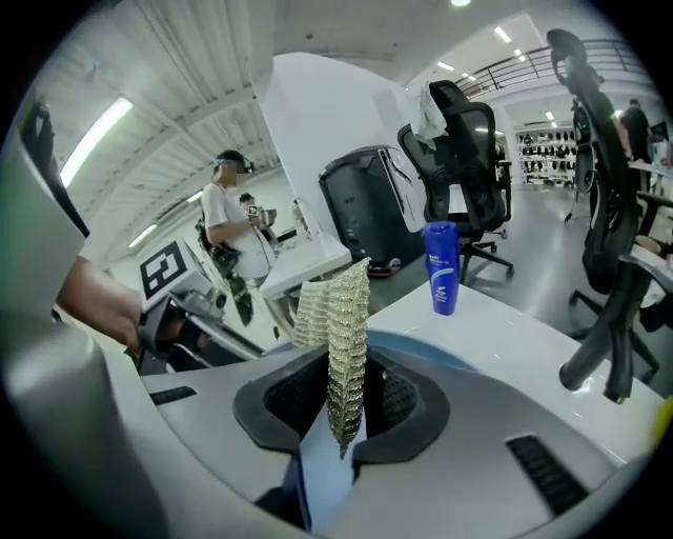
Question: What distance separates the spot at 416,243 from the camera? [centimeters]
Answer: 139.0 cm from the camera.

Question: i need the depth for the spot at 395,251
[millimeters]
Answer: It's roughly 1308 mm from the lens.

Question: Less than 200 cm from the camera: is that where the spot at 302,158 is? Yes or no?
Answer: yes

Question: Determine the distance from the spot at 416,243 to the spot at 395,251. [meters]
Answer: Looks like 0.262 m.

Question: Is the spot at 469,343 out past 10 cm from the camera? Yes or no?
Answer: yes

